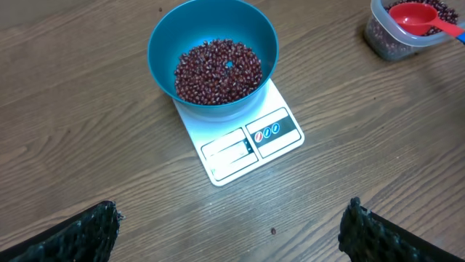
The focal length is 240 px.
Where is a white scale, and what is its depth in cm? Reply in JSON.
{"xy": [241, 139], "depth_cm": 34.7}
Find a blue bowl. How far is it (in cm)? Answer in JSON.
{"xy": [208, 20], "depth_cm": 35.1}
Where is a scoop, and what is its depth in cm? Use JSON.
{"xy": [415, 15], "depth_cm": 38.3}
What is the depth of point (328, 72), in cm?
40.3
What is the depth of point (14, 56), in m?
0.430
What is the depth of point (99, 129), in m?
0.379
